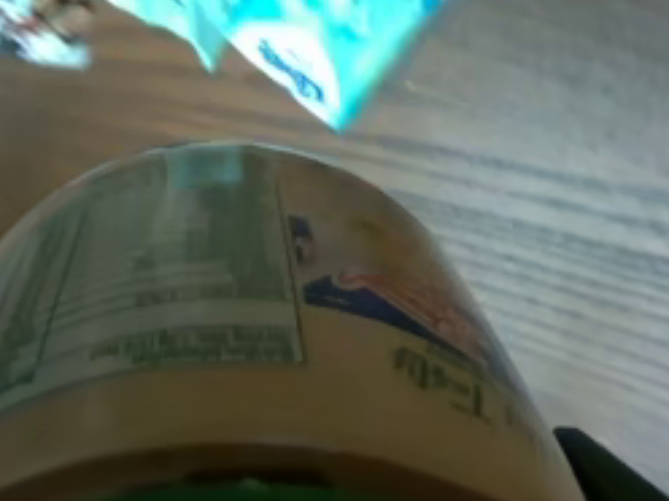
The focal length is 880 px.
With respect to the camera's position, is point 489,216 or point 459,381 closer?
point 459,381

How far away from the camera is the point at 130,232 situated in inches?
3.41

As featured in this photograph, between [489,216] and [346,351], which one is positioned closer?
[346,351]

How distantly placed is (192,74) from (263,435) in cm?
27.9

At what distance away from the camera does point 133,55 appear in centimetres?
33.6

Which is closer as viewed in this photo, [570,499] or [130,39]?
[570,499]

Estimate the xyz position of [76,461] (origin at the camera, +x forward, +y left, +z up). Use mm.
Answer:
(63, 18, -15)

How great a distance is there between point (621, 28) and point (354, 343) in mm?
201

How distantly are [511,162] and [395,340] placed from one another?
0.717 feet

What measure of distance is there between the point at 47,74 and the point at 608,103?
23.2 centimetres

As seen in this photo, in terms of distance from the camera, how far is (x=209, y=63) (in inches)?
11.31

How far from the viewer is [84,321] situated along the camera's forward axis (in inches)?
2.98

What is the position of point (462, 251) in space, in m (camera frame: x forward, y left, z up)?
(0.316, -0.044, 0.000)

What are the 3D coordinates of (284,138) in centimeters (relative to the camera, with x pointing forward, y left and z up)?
(32.4, 1.9, 4.2)

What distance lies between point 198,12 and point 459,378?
227 millimetres

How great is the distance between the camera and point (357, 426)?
6.8 cm

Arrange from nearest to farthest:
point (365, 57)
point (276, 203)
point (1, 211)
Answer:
point (276, 203), point (365, 57), point (1, 211)

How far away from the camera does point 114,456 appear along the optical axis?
63mm

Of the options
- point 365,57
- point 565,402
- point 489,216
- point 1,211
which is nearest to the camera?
point 365,57

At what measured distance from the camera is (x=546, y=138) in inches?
10.90

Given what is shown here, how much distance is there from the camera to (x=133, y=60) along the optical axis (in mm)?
338

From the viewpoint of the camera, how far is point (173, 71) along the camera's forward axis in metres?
0.33

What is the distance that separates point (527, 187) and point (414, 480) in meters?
0.23
